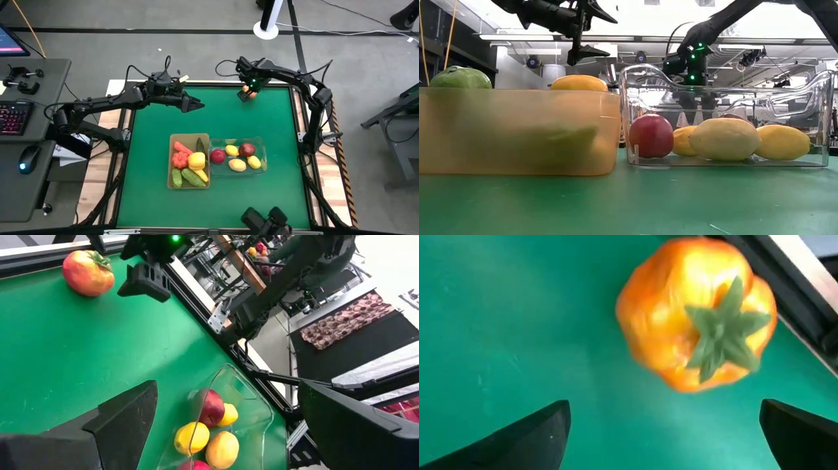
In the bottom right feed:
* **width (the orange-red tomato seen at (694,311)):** 7 cm
